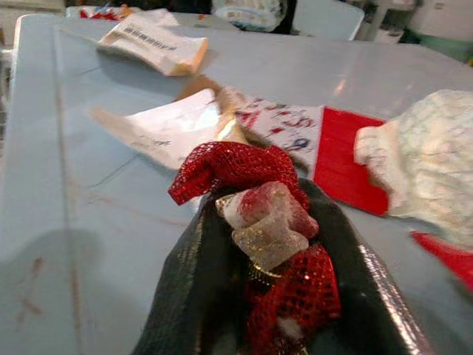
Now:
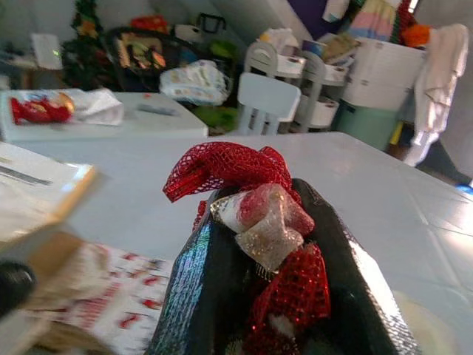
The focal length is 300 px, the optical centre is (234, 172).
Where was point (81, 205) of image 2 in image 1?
[205, 66]
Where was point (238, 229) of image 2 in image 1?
moved
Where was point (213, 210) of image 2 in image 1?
on the gripper
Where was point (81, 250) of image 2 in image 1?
[222, 88]
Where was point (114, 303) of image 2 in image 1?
[262, 119]
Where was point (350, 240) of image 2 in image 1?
on the gripper
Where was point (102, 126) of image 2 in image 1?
hidden
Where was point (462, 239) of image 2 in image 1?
out of view
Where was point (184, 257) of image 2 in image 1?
on the gripper
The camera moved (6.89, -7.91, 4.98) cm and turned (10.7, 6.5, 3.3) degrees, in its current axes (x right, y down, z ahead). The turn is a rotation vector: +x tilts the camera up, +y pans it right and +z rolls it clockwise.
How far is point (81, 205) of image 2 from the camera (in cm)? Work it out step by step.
Same point in image 1: (205, 66)
Lens distortion: small
Without the rotation = (205, 66) rotated by (-10.7, -6.5, -3.3) degrees = (168, 127)
Disparity in x = 168 - 81 = 87 px
Pixels from centre = 168 - 234 = -66 px
Depth = (focal length × move right - pixels from centre × move ahead) / disparity = (300 × 6.89 - (-66) × 4.98) / 87 = (2067 - (-328.68)) / 87 = 2395.68 / 87 = 27.5 cm
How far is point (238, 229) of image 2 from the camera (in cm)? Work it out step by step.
Same point in image 1: it moved, so can't triangulate
Estimated depth ≈ 6.3 cm
